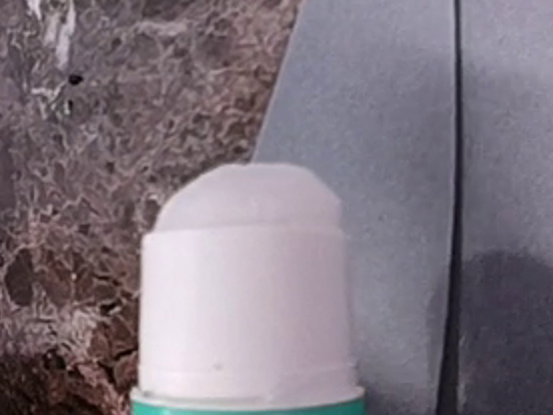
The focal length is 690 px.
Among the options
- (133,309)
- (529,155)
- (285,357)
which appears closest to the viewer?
(285,357)

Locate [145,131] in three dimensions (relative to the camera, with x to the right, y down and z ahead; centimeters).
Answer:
(-2.8, -1.6, 14.3)

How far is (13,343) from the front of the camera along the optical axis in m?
0.180

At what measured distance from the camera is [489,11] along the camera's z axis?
0.300 feet

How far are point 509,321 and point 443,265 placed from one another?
0.013 m

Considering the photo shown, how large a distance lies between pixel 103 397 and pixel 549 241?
105 millimetres

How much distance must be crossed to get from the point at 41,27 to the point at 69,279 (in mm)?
72

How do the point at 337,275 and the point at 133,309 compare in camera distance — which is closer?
the point at 337,275

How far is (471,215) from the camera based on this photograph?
0.093 m

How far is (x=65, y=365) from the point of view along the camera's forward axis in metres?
0.160

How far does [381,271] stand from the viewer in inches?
3.99

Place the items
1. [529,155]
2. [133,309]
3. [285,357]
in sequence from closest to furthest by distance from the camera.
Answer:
[285,357]
[529,155]
[133,309]

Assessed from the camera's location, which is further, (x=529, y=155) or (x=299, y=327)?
(x=529, y=155)

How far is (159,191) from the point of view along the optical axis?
0.139 m

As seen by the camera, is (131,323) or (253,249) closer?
(253,249)

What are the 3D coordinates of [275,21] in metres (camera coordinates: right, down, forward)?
(0.000, -0.033, 0.119)

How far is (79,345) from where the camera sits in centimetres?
15.6

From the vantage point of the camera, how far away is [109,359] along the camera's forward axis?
0.485 ft

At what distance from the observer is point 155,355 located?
0.201ft

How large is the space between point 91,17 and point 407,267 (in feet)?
0.346

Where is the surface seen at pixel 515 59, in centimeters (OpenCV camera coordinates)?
(3.3, -2.0, 8.9)
